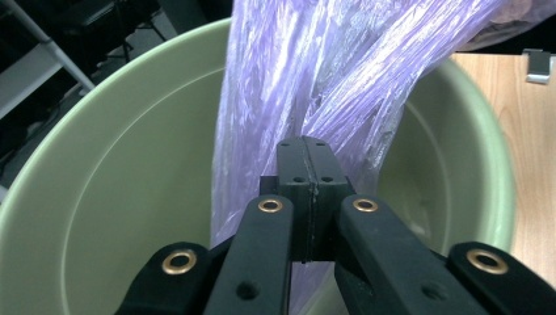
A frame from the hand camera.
Q: Which object has the greater depth, the spot at pixel (59, 210) or the spot at pixel (163, 200)? Format: JSON
A: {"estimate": "spot at pixel (163, 200)"}
Q: How far off is the spot at pixel (217, 92) from whoever took this picture, in cm? No need to be exact. Format: JSON
A: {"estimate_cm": 22}
Q: Which is the far one, the spot at pixel (126, 16) or the spot at pixel (169, 54)? Format: JSON
A: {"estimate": "spot at pixel (126, 16)"}
Q: What distance is the spot at pixel (539, 164) from the camera at, in cm? No need to be exact. Format: JSON
A: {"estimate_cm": 28}
Q: At what distance from the camera does the spot at pixel (554, 96) appear, in cm? No need to be exact. Format: JSON
A: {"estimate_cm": 33}
